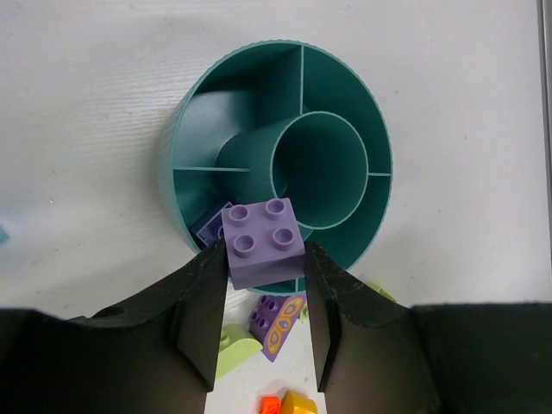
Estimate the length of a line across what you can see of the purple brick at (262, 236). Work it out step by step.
True span ≈ 3.6 cm
Opposite edges: (258, 203), (270, 283)
Apparent span = √((270 − 258)² + (283 − 203)²) = 81 px
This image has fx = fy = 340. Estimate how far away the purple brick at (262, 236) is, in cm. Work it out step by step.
Distance from the camera = focal length × true span ÷ apparent span = 340 × 3.6 ÷ 81 = 15.1 cm
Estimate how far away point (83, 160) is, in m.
0.231
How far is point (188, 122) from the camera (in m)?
0.241
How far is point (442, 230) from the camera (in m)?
0.402
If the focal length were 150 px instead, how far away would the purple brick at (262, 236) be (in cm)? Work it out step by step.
Distance from the camera = focal length × true span ÷ apparent span = 150 × 3.6 ÷ 81 = 6.7 cm
